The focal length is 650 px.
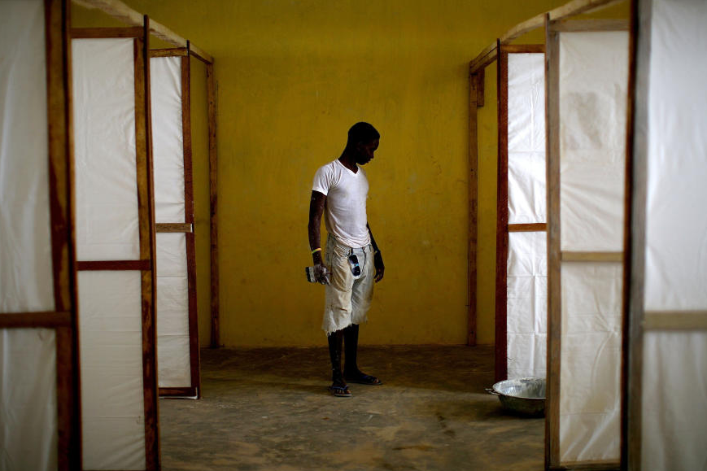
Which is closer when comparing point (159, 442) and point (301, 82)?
point (159, 442)

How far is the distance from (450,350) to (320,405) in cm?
171

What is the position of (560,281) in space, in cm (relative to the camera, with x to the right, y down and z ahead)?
(93, 20, 292)

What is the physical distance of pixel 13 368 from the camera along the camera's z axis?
84.8 inches

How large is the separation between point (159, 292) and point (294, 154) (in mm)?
1867

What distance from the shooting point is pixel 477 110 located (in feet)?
17.7

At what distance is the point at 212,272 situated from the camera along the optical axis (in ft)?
17.6

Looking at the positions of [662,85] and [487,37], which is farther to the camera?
[487,37]

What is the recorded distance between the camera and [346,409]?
3.90 metres

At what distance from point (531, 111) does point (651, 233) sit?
2036 millimetres

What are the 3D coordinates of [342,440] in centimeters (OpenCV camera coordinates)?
(-6, 107, 340)

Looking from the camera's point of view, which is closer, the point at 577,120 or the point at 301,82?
the point at 577,120

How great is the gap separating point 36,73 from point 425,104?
370cm

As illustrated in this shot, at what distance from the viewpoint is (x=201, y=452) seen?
3235mm

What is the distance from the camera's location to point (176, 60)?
396 centimetres

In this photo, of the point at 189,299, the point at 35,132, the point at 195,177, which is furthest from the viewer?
the point at 195,177

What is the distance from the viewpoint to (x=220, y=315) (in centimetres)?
546

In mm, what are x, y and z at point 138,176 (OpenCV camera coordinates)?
(-981, -268, 2959)

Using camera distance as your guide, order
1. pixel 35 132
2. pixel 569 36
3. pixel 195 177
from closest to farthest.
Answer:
1. pixel 35 132
2. pixel 569 36
3. pixel 195 177

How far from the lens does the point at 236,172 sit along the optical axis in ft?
17.7

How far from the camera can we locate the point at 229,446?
10.9ft

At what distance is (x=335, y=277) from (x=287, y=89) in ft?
6.53

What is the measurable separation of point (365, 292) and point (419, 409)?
0.81m
